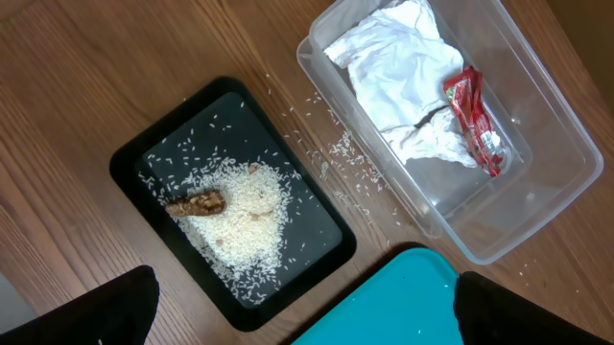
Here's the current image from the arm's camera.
**Sideways, where's the black tray near (x=244, y=135) compared to the fingertips? No need to be exact. Spell it out.**
Eight centimetres left

**How far left/right, up/down and in/out from the fingertips is the red wrapper near (x=463, y=86)? No need to be exact. Spell it out.**
Nineteen centimetres right, zero centimetres up, thirty-two centimetres forward

**How far should the end effector advance along its axis to be level with the black tray near (x=244, y=135)? No need to be exact. Spell it out.**
Thirty-one centimetres

